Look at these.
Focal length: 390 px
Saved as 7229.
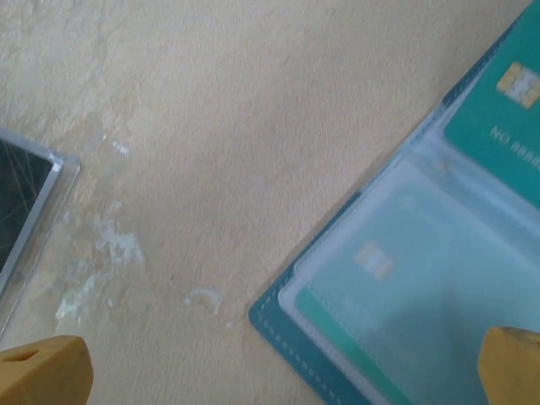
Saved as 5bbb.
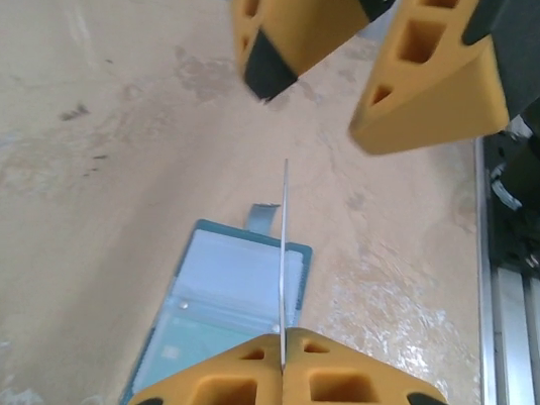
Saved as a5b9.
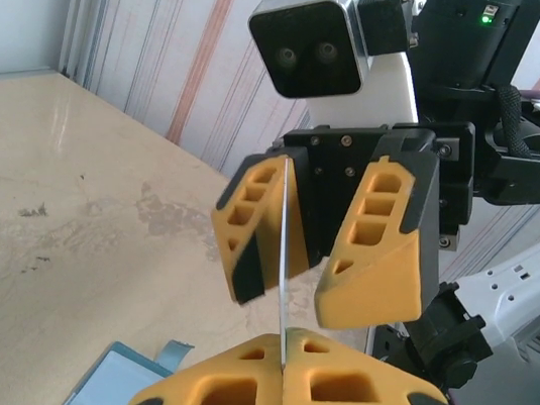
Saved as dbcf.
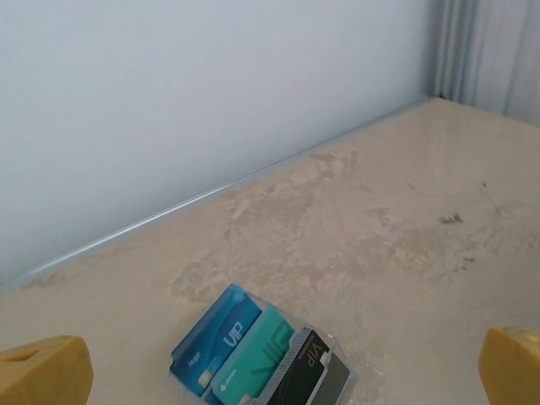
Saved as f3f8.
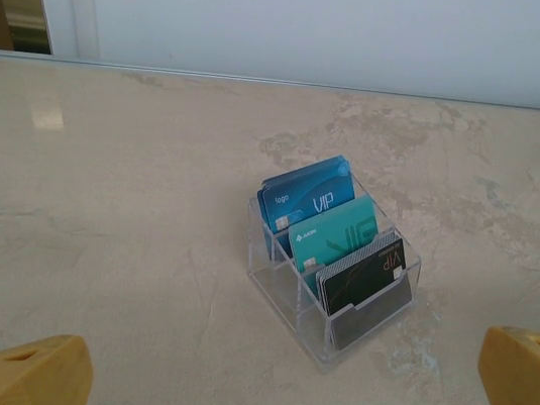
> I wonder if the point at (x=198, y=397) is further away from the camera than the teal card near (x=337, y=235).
no
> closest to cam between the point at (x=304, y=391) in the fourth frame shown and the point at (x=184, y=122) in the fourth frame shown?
the point at (x=304, y=391) in the fourth frame shown
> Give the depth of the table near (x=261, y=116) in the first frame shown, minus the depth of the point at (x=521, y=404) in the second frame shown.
-0.125 m
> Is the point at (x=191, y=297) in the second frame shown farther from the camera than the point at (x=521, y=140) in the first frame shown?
yes
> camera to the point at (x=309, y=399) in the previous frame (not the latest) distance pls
0.300 m
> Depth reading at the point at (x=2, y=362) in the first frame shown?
0.078 m
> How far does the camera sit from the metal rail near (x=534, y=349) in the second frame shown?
0.314 m
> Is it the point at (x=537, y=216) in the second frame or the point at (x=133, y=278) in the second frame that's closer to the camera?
the point at (x=133, y=278) in the second frame
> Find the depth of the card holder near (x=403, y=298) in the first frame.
0.120 m
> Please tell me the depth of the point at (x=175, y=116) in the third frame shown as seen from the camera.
0.796 m
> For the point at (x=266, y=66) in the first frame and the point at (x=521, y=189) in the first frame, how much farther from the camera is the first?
0.048 m
